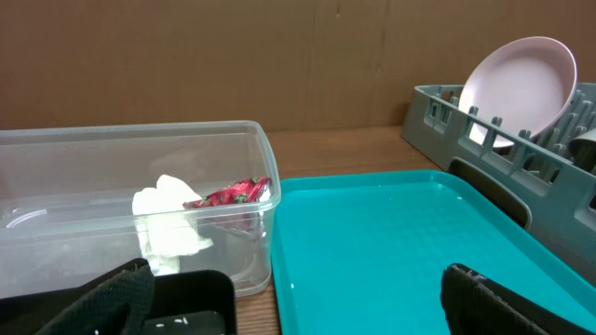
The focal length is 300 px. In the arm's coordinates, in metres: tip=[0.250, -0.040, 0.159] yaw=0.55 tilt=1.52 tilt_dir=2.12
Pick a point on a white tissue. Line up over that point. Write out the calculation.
White tissue: pixel (170, 240)
Where the gripper would land: below the picture
Gap right in the picture: about -0.096 m
Gap up in the picture: about 0.112 m
Picture right, in the arm's axes = (cos(yaw), sin(yaw)) = (cos(0.55), sin(0.55)) = (0.853, 0.523)
Picture up, in the arm's axes = (-sin(yaw), cos(yaw)) = (-0.523, 0.853)
Move = gap right * picture right + gap up * picture up = -0.096 * (0.853, 0.523) + 0.112 * (-0.523, 0.853) = (-0.140, 0.045) m
Target = tip + move = (0.250, -0.040) + (-0.140, 0.045) = (0.110, 0.005) m
Distance to move = sqrt((-0.140)^2 + 0.045^2) = 0.147 m
Already lined up (within 0.02 m)? 0.147 >= 0.02, so no
